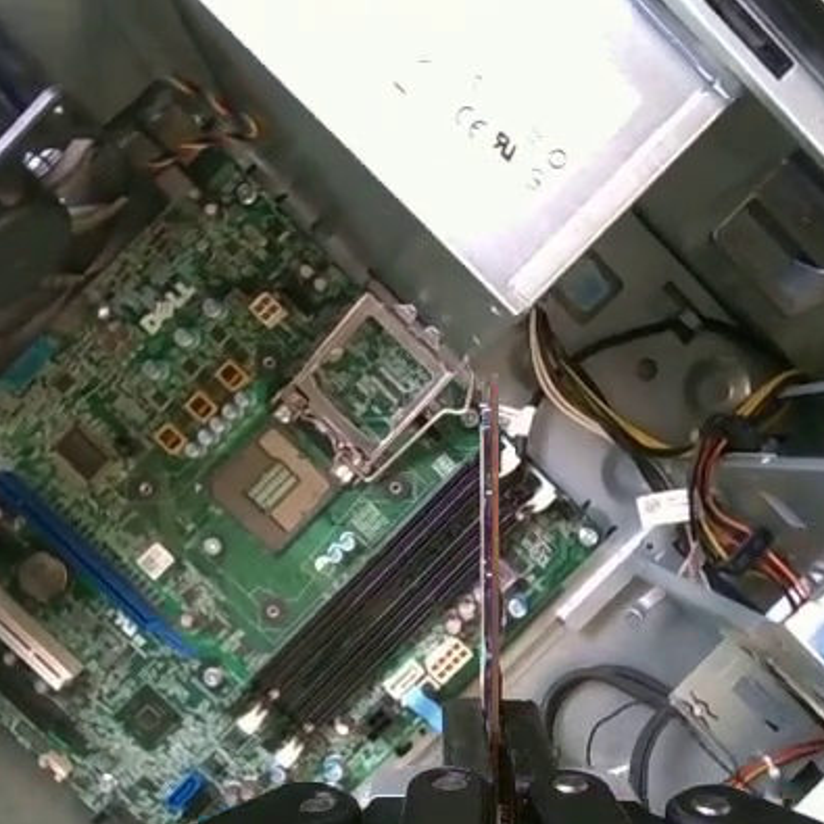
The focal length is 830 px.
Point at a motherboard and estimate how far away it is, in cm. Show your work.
Location: (188, 551)
Edge pixels: (23, 742), (410, 315)
Size in the image = √((410 − 23)² + (742 − 315)²) = 576 px
Actual size ≈ 24.8 cm
Distance = focal length × actual size / size in the image = 830 × 24.8 / 576 = 35.7 cm
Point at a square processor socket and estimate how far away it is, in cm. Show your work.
Location: (272, 487)
Edge pixels: (238, 453), (308, 522)
Size in the image = √((308 − 238)² + (522 − 453)²) = 98 px
Actual size ≈ 4.1 cm
Distance = focal length × actual size / size in the image = 830 × 4.1 / 98 = 34.7 cm
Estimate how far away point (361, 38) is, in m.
0.202
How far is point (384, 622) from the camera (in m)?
0.352
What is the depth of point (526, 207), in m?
0.207
